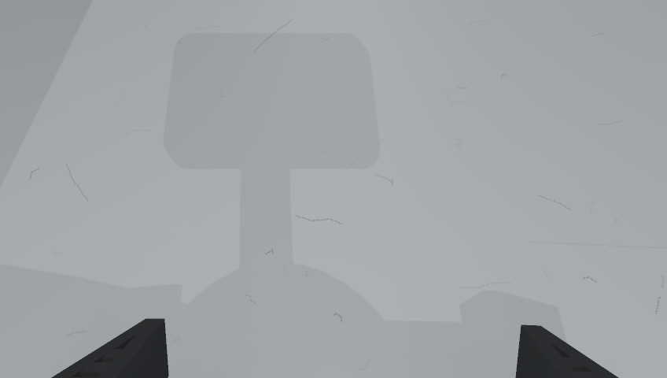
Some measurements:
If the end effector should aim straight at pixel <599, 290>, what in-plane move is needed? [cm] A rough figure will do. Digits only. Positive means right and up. [7, 0]
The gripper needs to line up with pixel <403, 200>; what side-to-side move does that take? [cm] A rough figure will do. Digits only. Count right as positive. 2
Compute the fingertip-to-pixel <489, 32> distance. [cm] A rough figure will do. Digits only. 14
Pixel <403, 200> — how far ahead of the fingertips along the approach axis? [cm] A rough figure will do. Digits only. 5
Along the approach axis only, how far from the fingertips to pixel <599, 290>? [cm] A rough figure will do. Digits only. 3
